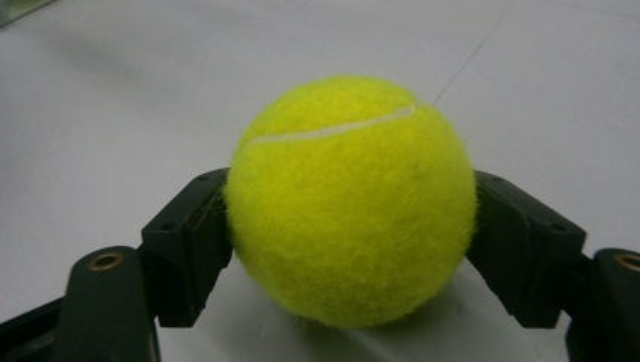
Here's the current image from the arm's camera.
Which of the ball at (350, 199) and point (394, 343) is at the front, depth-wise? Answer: the ball at (350, 199)
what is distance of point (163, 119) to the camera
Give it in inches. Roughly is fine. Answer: 7 inches
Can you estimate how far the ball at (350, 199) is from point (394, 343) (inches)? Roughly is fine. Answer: 3 inches
